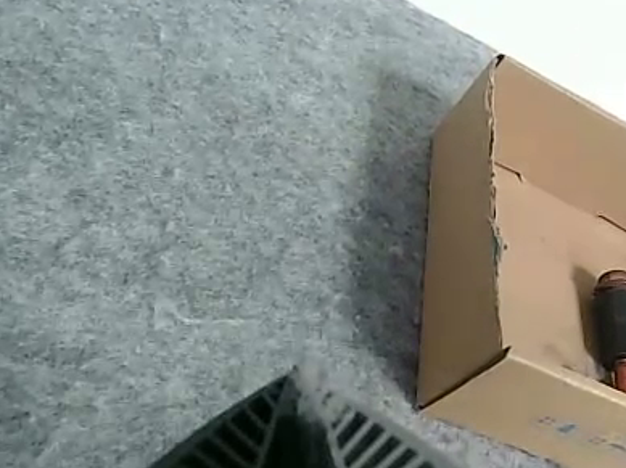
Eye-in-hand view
greater camera distance (point (263,319), point (522,285)) - Point (522,285).
depth at point (481,140) - 28.7 centimeters.
point (70,49) observed depth - 27.1 centimeters.
